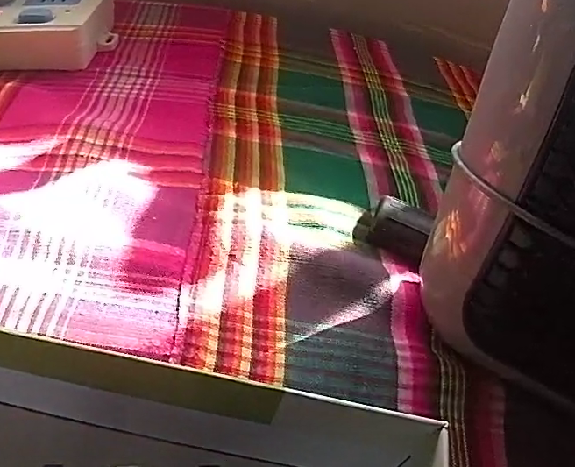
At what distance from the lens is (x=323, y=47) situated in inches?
13.06

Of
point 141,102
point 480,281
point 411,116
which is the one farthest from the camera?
point 411,116

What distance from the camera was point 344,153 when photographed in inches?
9.61

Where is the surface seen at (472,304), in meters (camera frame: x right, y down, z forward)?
(0.053, 0.017, 0.148)

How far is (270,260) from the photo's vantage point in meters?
0.18

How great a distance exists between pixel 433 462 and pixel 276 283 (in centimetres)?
8.5

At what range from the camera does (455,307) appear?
15.3 cm

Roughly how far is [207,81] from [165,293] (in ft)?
0.47

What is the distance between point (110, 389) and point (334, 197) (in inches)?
5.16

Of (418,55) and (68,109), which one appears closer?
(68,109)

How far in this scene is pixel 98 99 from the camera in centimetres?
24.1

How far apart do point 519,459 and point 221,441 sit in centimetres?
9.8

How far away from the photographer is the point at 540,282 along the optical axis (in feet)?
0.44

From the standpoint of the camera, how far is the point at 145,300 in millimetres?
160

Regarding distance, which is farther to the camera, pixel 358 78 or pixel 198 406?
pixel 358 78

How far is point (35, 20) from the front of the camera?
24.5 cm

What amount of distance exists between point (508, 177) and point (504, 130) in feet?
0.04

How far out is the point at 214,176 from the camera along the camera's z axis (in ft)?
0.69

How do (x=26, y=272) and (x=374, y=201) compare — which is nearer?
(x=26, y=272)

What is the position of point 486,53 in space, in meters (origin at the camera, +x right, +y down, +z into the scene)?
(0.161, -0.143, 0.387)

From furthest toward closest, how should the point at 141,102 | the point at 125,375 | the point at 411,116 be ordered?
the point at 411,116
the point at 141,102
the point at 125,375

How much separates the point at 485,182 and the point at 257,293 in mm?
79

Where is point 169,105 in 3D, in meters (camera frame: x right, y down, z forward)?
(-0.052, -0.061, 0.246)
